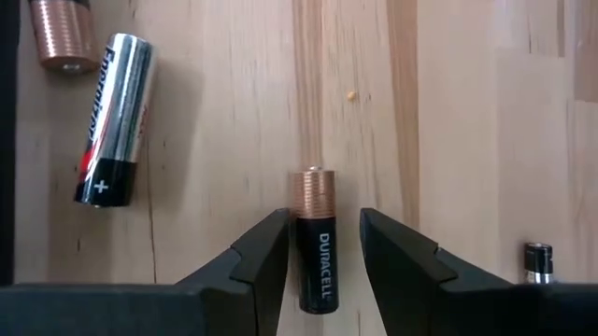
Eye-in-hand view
For alignment with the copper-topped battery at (61, 17), how should the TCP move sideways and vertically in the tool frame? No need to be exact.
Answer: left 75 mm and up 67 mm
What depth does the camera see the copper-topped battery at (61, 17) at? No need to be exact.
Answer: 81 mm
